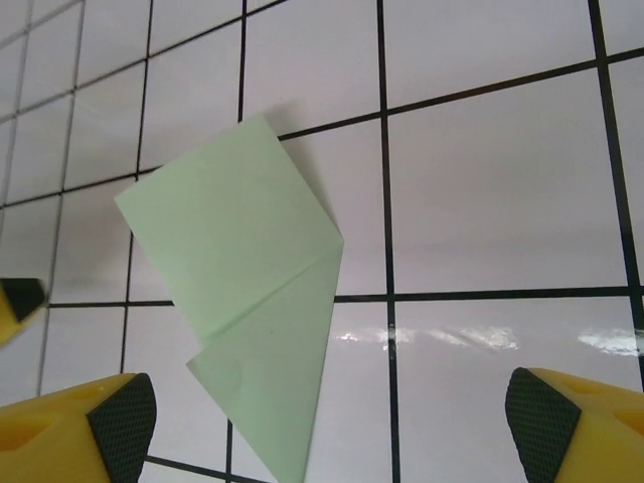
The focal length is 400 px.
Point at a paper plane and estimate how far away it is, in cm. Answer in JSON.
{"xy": [247, 303], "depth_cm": 22.1}
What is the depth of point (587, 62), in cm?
17.5
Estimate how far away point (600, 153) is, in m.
0.167
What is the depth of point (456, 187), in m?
0.193
